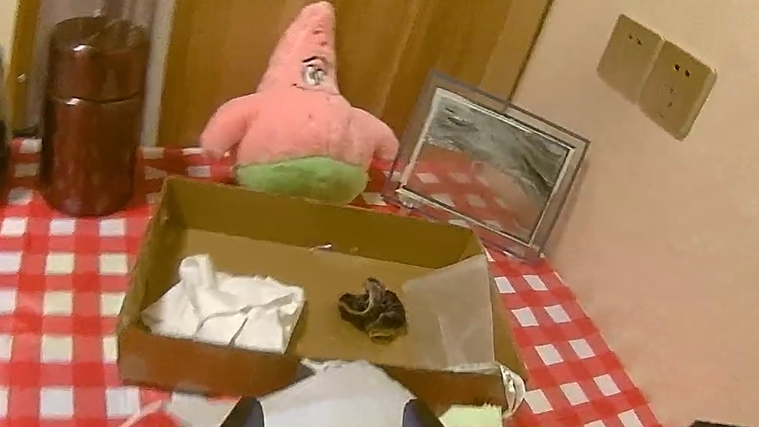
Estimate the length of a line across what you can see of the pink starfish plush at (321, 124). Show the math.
True size ≈ 16.1 cm
Endpoints: (263, 75), (369, 164)
Size in the image = √((369 - 263)² + (164 - 75)²) = 138 px
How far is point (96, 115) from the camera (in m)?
0.503
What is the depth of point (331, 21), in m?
0.632
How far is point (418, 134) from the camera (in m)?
0.690
